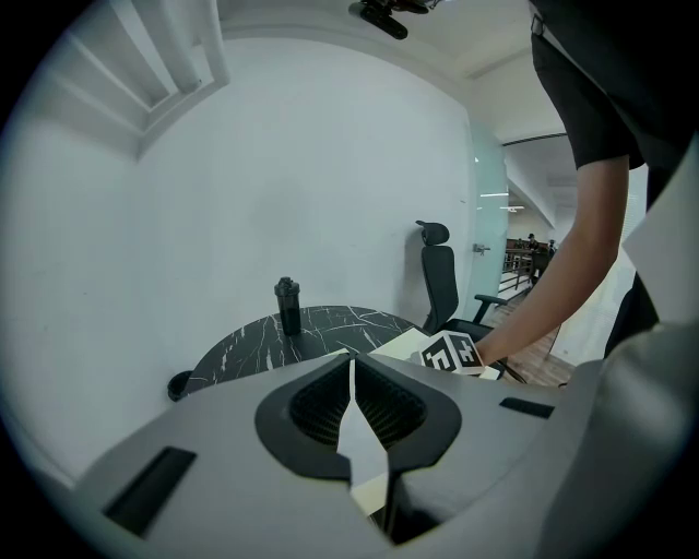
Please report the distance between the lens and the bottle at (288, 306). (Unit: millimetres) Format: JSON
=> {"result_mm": 566}
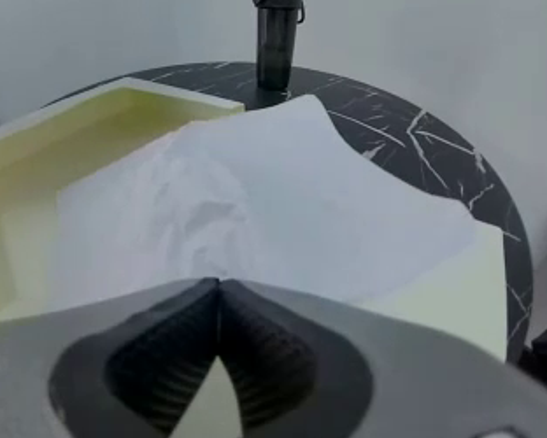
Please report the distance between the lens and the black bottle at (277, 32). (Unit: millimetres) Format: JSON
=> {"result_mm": 427}
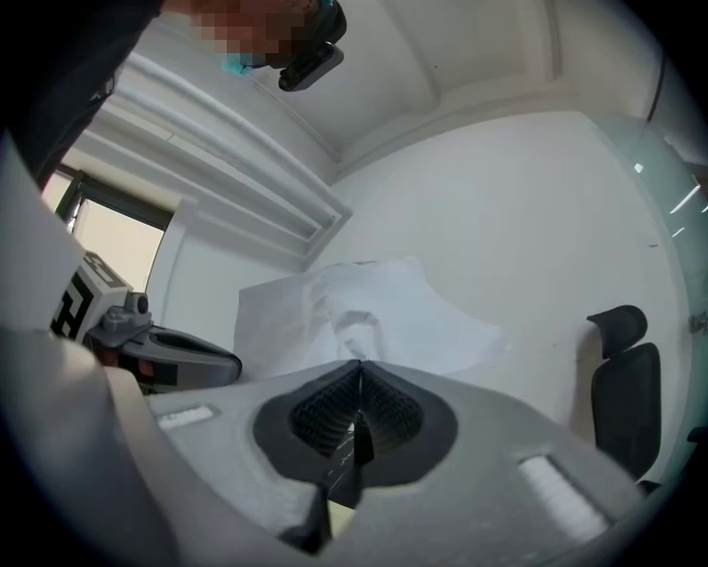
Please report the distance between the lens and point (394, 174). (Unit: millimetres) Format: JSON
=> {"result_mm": 1149}
